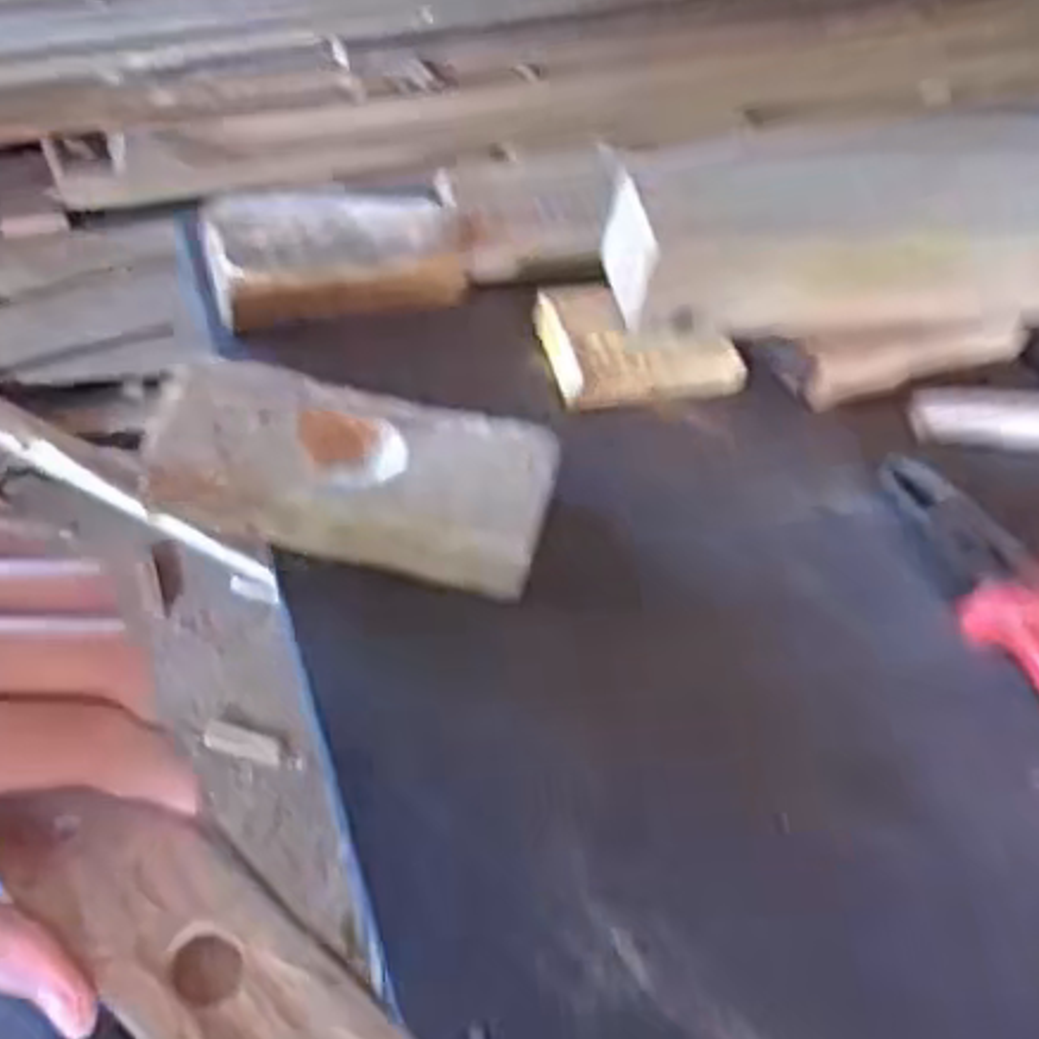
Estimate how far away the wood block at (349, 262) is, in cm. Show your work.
Edges: (203, 272), (465, 236)
Actual span ~ 10.9 cm
Apparent span = sqrt((465 - 203)**2 + (272 - 236)**2) = 264 px
Focal length ~ 1330 px
Depth = focal length * actual span / apparent span = 1330 * 10.9 / 264 = 54.9 cm
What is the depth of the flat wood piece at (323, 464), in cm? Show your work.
Edges: (144, 427), (548, 516)
Actual span ~ 14.4 cm
Apparent span = sqrt((548 - 144)**2 + (516 - 427)**2) = 414 px
Depth = focal length * actual span / apparent span = 1330 * 14.4 / 414 = 46.3 cm
